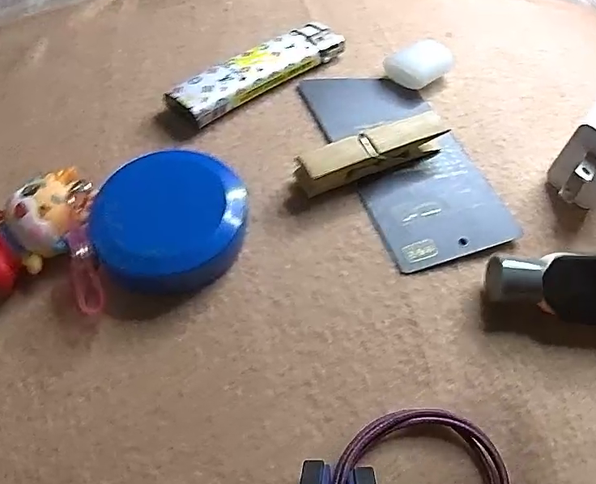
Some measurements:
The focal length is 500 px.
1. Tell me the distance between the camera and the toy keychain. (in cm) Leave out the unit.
13.9
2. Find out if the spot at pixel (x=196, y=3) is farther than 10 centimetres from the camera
yes
